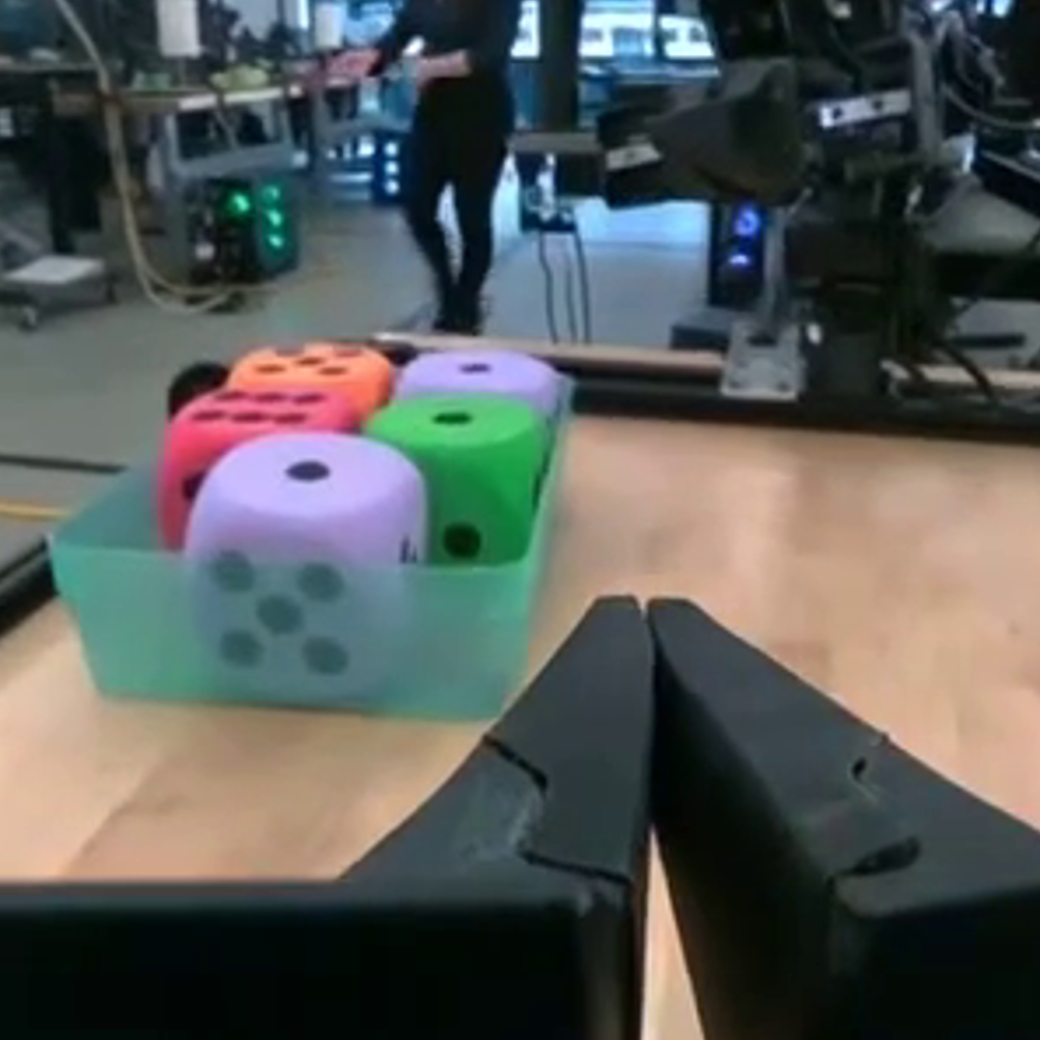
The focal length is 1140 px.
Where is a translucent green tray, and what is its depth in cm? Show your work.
Position in the image: (432, 625)
Endpoints: (79, 622), (545, 564)
Size in the image = sqrt((545 - 79)^2 + (622 - 564)^2) = 470 px
True size: about 17.6 cm
Depth = focal length * true size / size in the image = 1140 * 17.6 / 470 = 42.7 cm
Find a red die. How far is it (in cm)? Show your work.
Position in the image: (229, 414)
Endpoints: (154, 494), (312, 390)
Size in the image = sqrt((312 - 154)^2 + (494 - 390)^2) = 189 px
True size: about 8.0 cm
Depth = focal length * true size / size in the image = 1140 * 8.0 / 189 = 48.3 cm
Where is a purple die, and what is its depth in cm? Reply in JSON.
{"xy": [306, 527], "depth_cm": 38.6}
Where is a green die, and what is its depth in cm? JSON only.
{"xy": [470, 439], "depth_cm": 46.3}
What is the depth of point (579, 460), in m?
0.683
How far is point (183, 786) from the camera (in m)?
0.383
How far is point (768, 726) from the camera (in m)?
0.078
